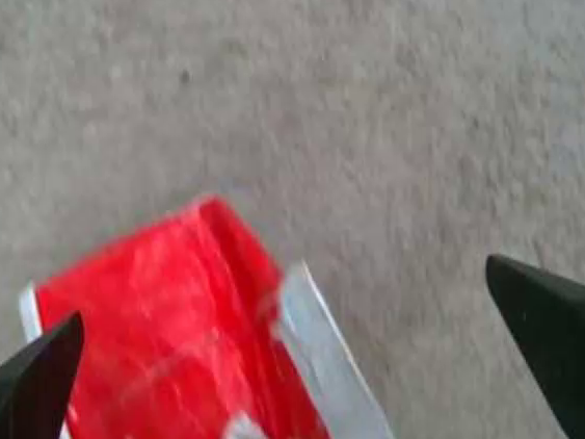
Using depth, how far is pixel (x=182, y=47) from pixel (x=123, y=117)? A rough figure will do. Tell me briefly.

Best guess: 0.03 meters.

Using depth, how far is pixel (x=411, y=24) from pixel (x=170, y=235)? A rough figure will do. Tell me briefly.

Best guess: 0.14 meters.

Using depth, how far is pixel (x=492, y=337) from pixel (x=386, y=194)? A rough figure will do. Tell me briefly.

Best guess: 0.06 meters.

